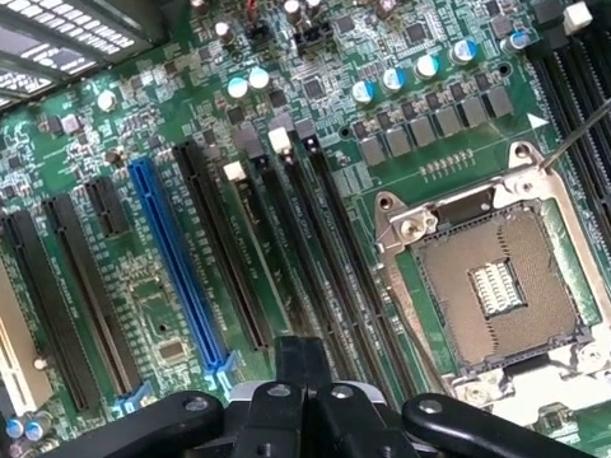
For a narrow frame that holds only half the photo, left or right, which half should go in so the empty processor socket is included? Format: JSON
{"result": "right"}
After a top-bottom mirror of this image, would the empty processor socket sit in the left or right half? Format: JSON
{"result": "right"}
